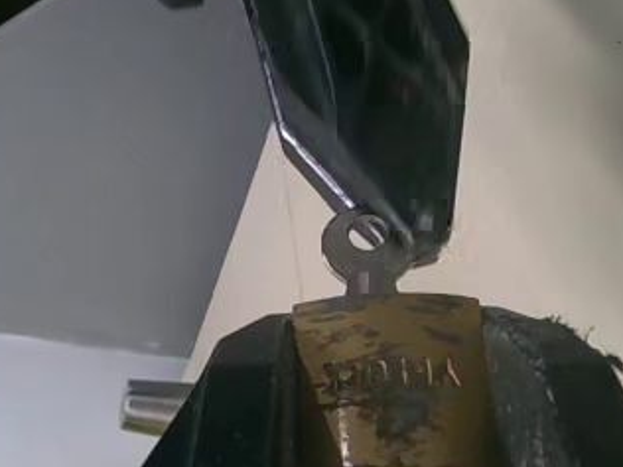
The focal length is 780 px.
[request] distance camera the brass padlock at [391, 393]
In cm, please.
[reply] About 8.6 cm.
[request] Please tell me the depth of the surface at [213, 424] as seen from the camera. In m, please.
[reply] About 0.071 m.
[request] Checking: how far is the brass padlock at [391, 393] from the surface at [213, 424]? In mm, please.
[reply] About 24 mm.
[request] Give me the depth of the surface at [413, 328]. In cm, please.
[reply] About 8.9 cm.
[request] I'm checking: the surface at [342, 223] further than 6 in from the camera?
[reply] No.
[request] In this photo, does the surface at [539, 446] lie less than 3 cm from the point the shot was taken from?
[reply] No.
